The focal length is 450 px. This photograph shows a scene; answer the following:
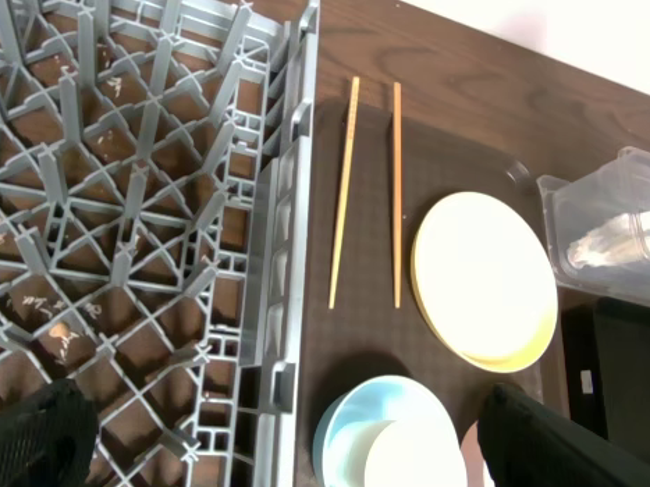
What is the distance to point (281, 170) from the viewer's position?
13.54 inches

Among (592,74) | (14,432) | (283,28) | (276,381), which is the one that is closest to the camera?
(14,432)

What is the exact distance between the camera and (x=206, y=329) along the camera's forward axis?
33.5cm

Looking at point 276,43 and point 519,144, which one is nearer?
point 276,43

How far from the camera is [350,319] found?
0.409 meters

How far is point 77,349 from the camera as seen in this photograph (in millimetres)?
301

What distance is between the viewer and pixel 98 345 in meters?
0.302

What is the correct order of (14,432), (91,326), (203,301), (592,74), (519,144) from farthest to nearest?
(592,74) → (519,144) → (203,301) → (91,326) → (14,432)

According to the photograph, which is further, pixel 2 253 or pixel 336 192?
pixel 336 192

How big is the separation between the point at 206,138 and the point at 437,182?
0.255 meters

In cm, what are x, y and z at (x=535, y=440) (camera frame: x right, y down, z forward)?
(3.5, 3.3, 7.9)

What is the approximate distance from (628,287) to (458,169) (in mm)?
264

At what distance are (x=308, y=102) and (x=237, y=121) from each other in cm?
9.3

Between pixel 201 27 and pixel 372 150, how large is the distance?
0.205 metres

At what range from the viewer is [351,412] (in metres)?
0.344

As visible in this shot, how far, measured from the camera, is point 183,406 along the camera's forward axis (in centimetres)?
32.0

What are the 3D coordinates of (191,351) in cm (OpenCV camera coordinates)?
(-9.9, 7.9, 32.5)

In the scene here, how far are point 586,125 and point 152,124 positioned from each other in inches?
23.96

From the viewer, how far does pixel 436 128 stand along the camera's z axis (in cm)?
52.9

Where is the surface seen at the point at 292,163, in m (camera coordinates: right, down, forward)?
(-0.025, -0.059, 0.336)

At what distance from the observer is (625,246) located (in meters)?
0.477

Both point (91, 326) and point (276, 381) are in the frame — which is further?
point (91, 326)

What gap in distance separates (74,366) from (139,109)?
207mm
